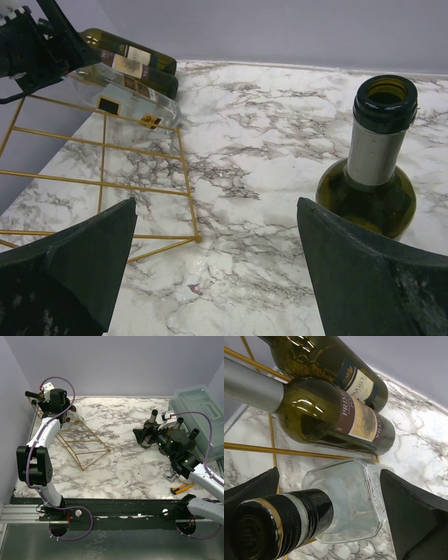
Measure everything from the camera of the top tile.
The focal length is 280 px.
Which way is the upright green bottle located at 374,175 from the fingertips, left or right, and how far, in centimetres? 10.0 centimetres to the right
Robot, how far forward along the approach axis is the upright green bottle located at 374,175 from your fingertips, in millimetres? 27 millimetres
